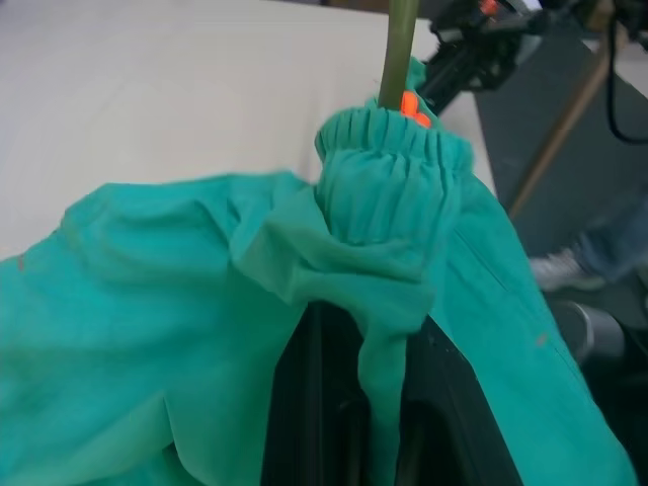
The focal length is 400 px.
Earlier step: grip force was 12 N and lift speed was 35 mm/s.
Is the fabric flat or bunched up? Bunched up
Give the depth of the waistband at (390, 142) relative to the camera. In m, please. Just the number. 0.080
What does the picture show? A black gripper holds a teal garment with a gathered elastic edge beside a white table, with a green rod at the top and a person's foot in the background.
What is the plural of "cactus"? The plural of "cactus" is "cacti" or "cactuses".
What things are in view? Teal garment, green rod, black grippers, white table, someone's shoe
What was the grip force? The grip force was 12 N.
